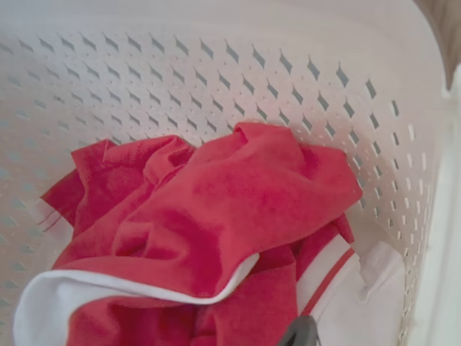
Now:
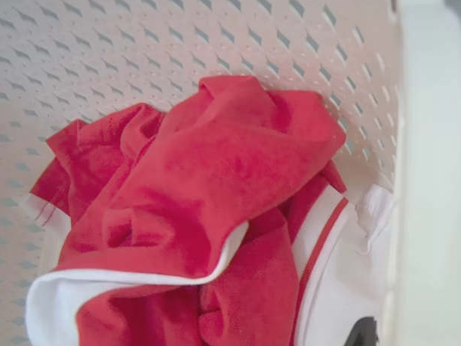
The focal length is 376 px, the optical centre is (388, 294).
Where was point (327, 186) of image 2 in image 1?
[337, 236]
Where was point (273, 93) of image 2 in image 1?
[303, 145]
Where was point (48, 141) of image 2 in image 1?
[73, 153]
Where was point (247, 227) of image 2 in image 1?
[257, 259]
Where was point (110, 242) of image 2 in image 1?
[120, 252]
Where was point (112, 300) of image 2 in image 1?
[111, 306]
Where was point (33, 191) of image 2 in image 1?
[44, 197]
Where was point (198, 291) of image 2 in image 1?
[195, 313]
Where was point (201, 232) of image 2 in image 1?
[216, 255]
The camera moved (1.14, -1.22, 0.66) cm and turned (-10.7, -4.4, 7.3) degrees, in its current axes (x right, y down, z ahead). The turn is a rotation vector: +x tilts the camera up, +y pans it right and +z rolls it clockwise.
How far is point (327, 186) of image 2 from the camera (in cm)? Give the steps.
In image 1: (337, 236)
Lens distortion: small
With the camera's turn undone = (337, 236) rotated by (10.7, 4.4, -7.3) degrees = (353, 168)
Disparity in x = 353 - 327 = 26 px
Pixels from centre = 353 - 388 = -35 px
Depth = (focal length * move right - pixels from centre * move ahead) / disparity = (376 * 1.14 - (-35) * 0.66) / 26 = (428.64 - (-23.1)) / 26 = 451.74 / 26 = 17.4 cm
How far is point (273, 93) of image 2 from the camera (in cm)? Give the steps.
In image 1: (303, 145)
Lens distortion: small
With the camera's turn undone = (303, 145) rotated by (10.7, 4.4, -7.3) degrees = (302, 72)
Disparity in x = 302 - 273 = 29 px
Pixels from centre = 302 - 388 = -86 px
Depth = (focal length * move right - pixels from centre * move ahead) / disparity = (376 * 1.14 - (-86) * 0.66) / 29 = (428.64 - (-56.76)) / 29 = 485.4 / 29 = 16.7 cm
